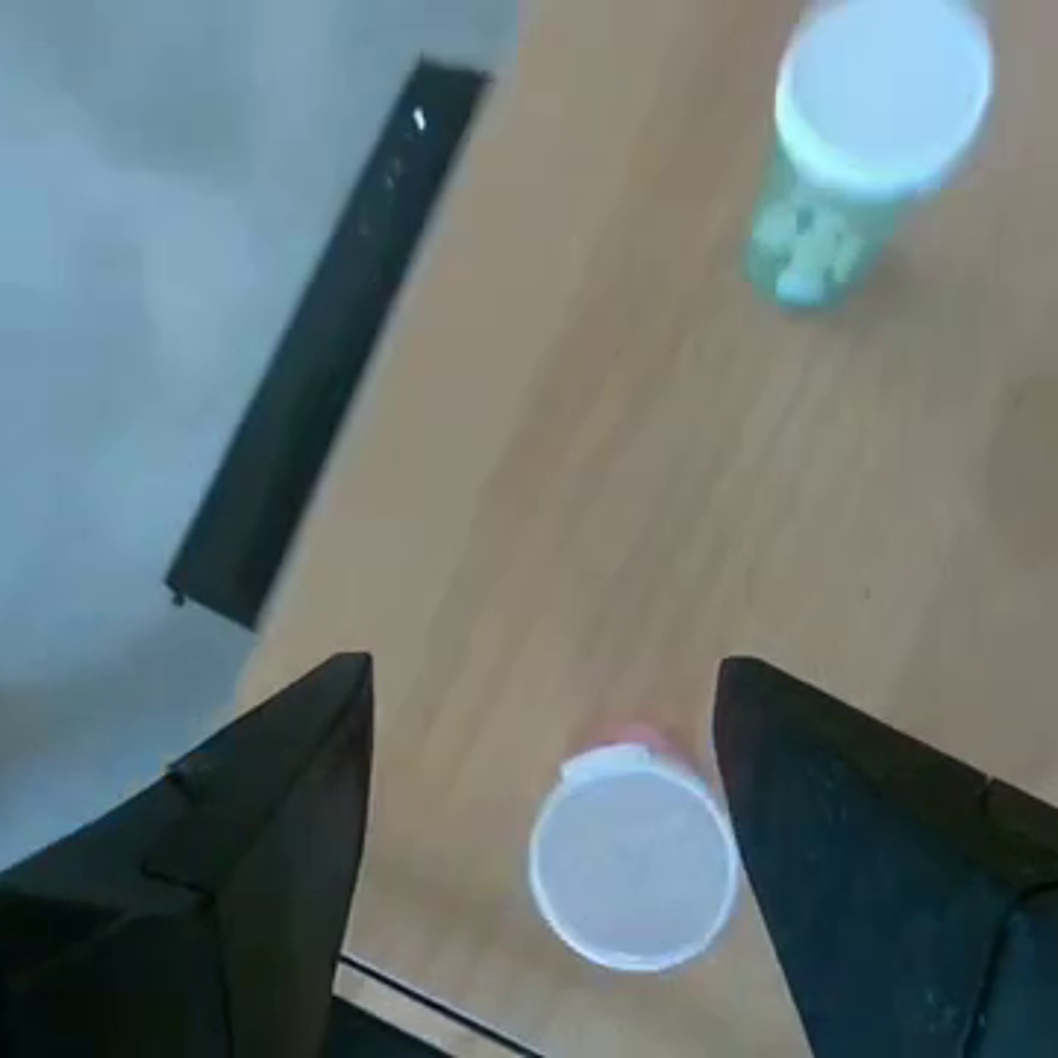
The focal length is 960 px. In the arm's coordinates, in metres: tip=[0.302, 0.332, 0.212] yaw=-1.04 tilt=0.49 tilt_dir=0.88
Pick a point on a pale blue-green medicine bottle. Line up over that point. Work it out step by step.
Pale blue-green medicine bottle: pixel (886, 74)
Spot straight below the gripper: (600, 680)
Gap right in the picture ≈ 0.042 m
Gap up in the picture ≈ 0.080 m
Picture right, in the arm's axes = (cos(yaw), sin(yaw)) = (cos(-1.04), sin(-1.04)) = (0.506, -0.862)
Picture up, in the arm's axes = (-sin(yaw), cos(yaw)) = (0.862, 0.506)
Move = gap right × picture right + gap up × picture up = 0.042 × (0.506, -0.862) + 0.080 × (0.862, 0.506) = (0.090, 0.004) m
Goal = tip + move = (0.302, 0.332) + (0.090, 0.004) = (0.392, 0.336) m
Distance to move = √(0.090² + 0.004²) = 0.090 m
Lined up before moving (within 0.02 m)? 0.090 ≥ 0.02, so no
